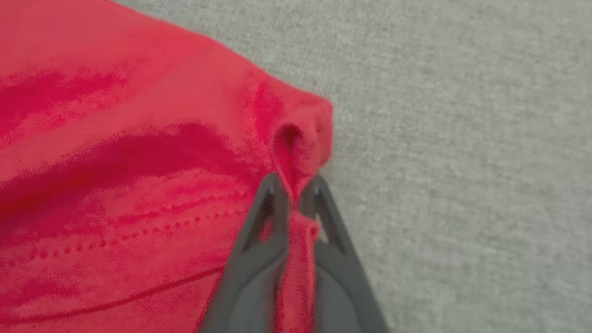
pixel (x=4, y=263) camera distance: 0.092m.
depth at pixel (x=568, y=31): 0.155m.
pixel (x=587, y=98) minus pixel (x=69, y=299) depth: 0.046m.
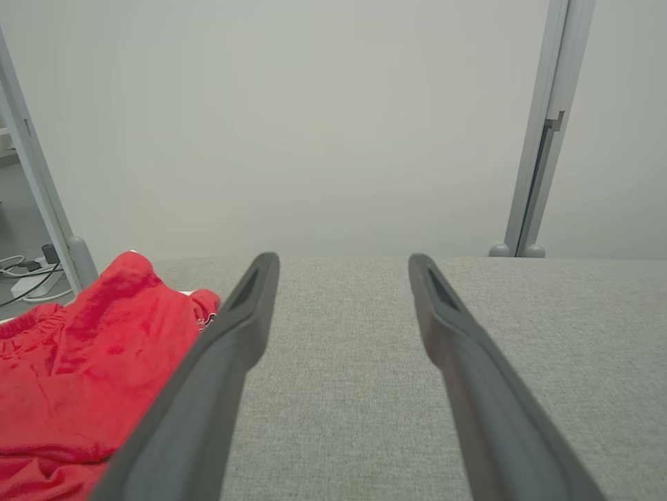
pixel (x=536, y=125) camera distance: 0.574m.
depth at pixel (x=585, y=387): 0.222m.
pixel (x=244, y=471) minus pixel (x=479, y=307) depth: -0.110m.
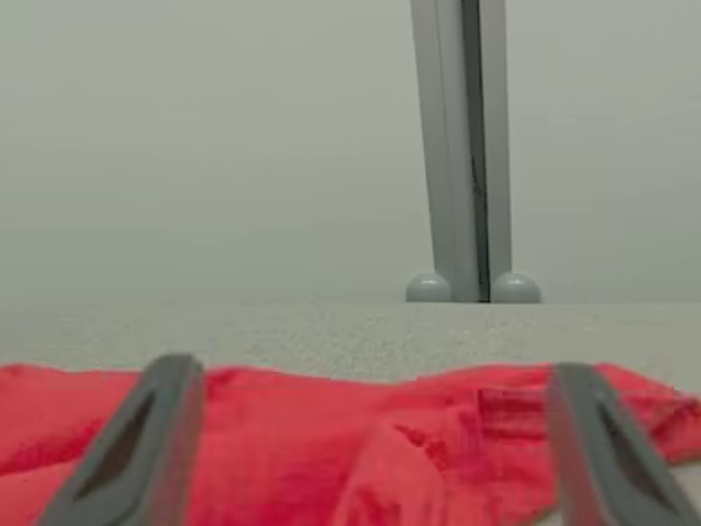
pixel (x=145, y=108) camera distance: 0.722m.
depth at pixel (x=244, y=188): 0.729m.
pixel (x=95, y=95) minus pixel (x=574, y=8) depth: 0.119m.
